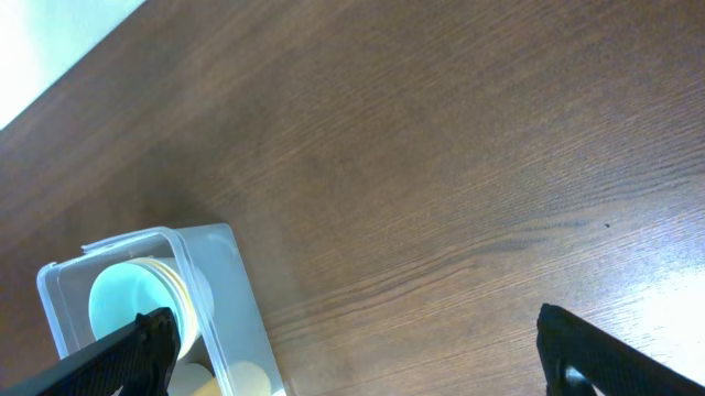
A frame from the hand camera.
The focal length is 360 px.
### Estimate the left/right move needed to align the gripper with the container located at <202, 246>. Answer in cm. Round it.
14 centimetres left, approximately.

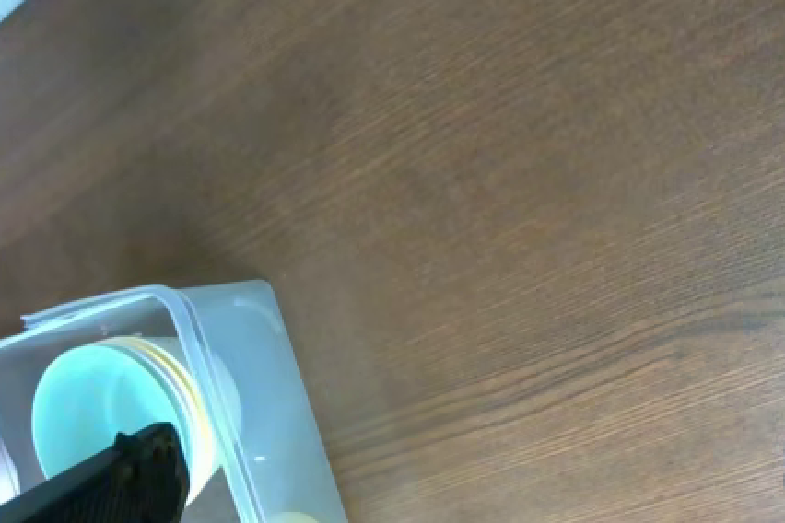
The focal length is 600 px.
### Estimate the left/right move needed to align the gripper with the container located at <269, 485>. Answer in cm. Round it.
11 centimetres left, approximately.

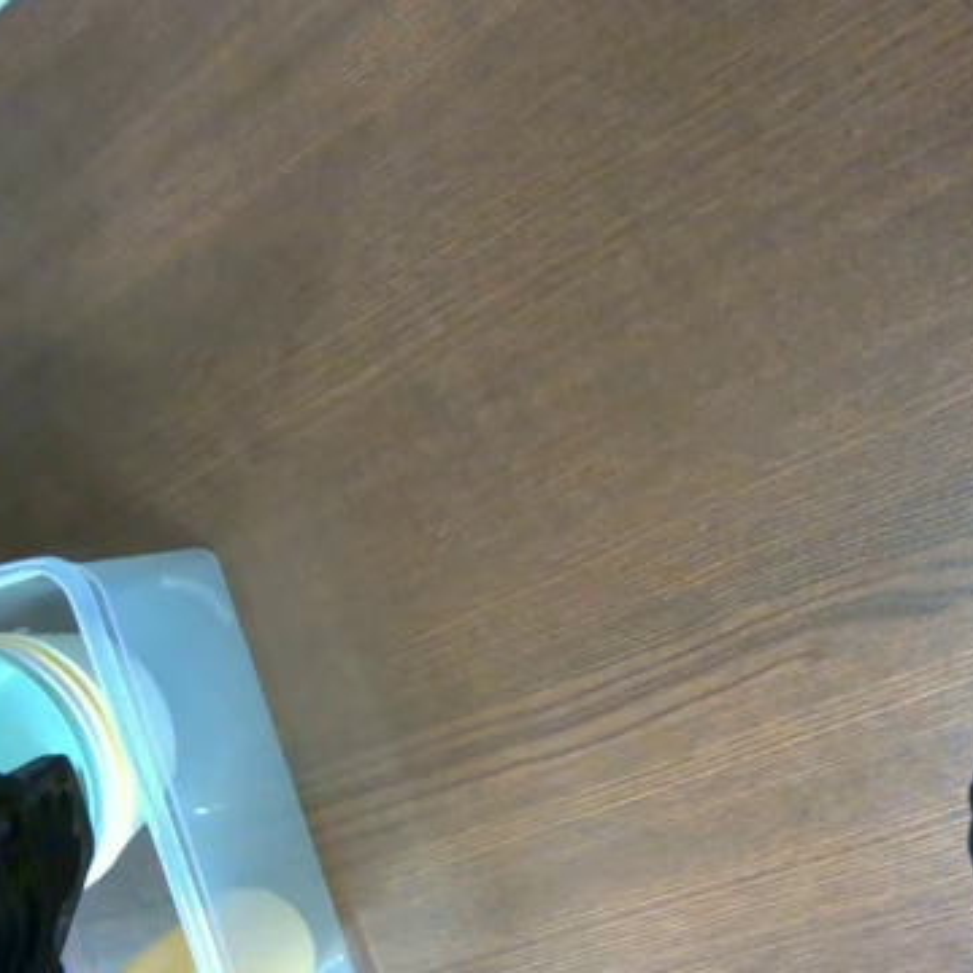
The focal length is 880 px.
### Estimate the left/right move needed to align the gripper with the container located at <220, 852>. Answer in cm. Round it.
11 centimetres left, approximately.

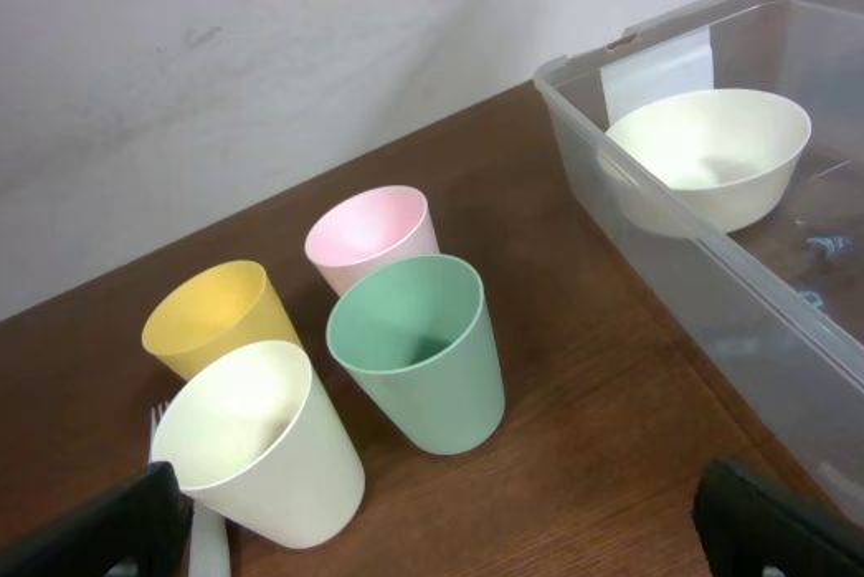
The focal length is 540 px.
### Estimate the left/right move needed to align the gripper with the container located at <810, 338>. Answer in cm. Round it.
11 centimetres right, approximately.

